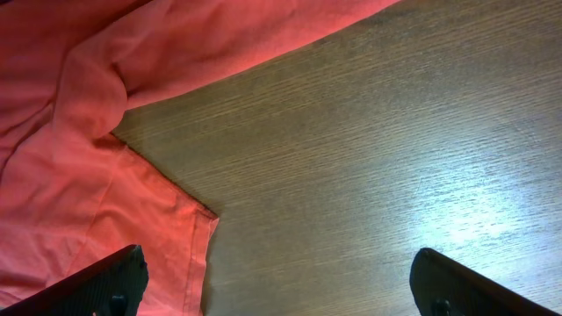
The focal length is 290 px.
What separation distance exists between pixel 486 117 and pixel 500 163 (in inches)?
1.58

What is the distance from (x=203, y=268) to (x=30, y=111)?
0.206 meters

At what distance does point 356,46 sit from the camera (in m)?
0.211

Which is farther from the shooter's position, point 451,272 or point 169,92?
point 169,92

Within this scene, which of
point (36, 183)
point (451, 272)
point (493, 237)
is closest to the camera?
point (451, 272)

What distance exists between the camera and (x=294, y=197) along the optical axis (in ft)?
0.802

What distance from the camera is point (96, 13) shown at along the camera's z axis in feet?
0.720

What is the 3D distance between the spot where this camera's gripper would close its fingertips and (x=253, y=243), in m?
0.171

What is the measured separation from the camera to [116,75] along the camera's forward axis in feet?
0.755

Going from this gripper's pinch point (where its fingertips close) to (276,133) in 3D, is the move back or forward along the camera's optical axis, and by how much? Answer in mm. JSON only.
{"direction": "forward", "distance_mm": 137}

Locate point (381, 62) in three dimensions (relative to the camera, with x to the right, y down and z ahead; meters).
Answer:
(0.077, -0.070, 0.212)

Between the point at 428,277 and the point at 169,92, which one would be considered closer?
the point at 428,277

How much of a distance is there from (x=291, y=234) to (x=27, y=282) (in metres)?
0.278

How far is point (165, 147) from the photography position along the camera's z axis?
242mm

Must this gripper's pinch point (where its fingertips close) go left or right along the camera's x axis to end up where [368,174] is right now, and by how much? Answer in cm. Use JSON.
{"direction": "right", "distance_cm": 7.4}

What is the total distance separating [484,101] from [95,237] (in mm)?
356

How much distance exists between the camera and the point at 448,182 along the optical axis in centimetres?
23.1

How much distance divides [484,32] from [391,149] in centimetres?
10.4

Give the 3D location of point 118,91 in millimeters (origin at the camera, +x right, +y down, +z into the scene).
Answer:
(-132, -54, 233)

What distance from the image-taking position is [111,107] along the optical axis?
0.237m

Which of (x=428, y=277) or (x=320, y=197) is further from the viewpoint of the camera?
(x=320, y=197)

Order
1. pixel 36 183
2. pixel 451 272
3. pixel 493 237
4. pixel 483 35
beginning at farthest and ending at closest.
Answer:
pixel 36 183
pixel 493 237
pixel 483 35
pixel 451 272

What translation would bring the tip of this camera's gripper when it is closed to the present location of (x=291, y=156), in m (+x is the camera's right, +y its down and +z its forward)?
(0.011, -0.035, 0.141)

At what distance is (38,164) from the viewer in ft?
0.841

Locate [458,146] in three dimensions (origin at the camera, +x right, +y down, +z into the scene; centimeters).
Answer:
(14.2, -0.9, 22.3)

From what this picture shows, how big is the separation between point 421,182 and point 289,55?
0.147m

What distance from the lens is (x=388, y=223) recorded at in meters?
0.244
